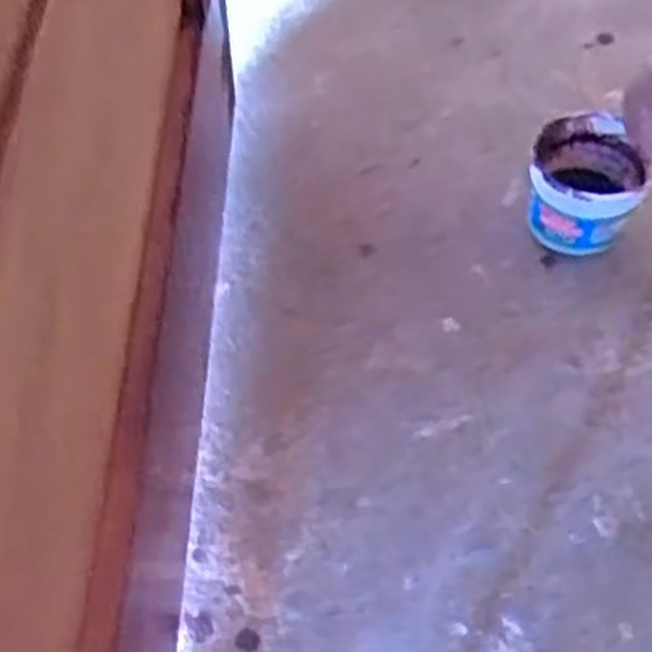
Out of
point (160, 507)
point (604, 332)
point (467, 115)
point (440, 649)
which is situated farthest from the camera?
point (467, 115)

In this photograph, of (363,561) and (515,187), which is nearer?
(363,561)

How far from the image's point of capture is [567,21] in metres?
1.05

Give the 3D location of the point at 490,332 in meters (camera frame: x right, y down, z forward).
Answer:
(0.125, 0.005, 0.801)

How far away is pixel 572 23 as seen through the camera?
104.5cm

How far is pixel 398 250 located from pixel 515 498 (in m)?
0.25

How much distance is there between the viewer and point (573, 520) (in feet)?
2.33

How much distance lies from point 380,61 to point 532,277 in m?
0.29

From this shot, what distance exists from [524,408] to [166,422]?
10.21 inches

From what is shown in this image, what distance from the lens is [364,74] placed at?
990mm

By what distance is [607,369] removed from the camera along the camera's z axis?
78.7cm

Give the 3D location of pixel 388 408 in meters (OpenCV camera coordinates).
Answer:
(0.046, 0.061, 0.762)

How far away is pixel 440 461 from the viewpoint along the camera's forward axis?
732 mm

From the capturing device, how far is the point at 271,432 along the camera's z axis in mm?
747

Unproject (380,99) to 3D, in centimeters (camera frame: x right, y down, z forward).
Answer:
(5.0, -20.9, 97.1)

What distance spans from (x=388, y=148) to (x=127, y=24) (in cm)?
39.0

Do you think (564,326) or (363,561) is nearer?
(363,561)

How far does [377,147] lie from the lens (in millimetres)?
938

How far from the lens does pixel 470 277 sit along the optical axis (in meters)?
0.85

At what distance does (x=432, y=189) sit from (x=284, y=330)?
0.656ft

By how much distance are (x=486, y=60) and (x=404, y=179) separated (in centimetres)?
17.7

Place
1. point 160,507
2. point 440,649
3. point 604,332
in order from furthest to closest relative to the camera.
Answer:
point 604,332 → point 160,507 → point 440,649

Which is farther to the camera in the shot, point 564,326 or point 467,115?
point 467,115
